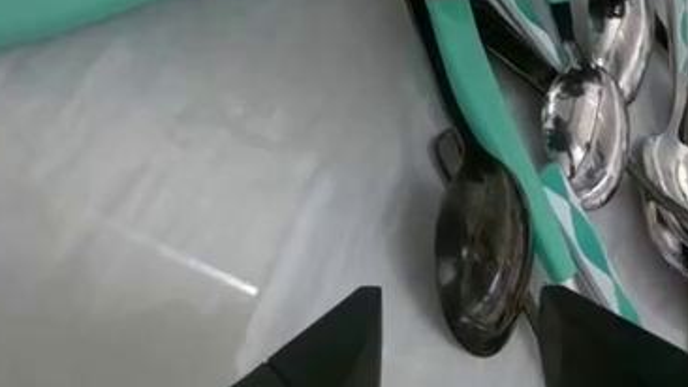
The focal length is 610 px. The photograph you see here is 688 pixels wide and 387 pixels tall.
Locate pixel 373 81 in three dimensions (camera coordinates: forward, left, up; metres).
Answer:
(0.204, -0.010, 0.037)

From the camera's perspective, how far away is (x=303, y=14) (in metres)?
0.20

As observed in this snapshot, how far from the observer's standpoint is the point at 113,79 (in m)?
0.17

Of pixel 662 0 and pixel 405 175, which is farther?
pixel 662 0

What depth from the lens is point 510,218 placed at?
0.20 meters

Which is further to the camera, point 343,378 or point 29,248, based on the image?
point 29,248

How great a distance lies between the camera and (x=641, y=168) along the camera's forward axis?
0.25 meters

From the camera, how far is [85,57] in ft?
0.55

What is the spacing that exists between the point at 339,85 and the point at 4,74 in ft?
0.30

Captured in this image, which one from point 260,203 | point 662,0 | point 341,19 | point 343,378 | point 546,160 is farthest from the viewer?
point 662,0

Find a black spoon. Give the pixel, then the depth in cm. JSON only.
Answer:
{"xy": [485, 260], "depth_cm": 19.1}

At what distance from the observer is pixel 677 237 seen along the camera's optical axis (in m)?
0.24

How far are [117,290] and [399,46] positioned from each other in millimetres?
119

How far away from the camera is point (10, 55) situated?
160 mm

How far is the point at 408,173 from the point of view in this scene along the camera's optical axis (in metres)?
0.20

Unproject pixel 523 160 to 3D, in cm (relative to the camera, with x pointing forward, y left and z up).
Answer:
(20.7, -6.3, 1.1)

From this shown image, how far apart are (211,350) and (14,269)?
52 mm

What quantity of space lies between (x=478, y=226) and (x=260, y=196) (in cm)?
6.9
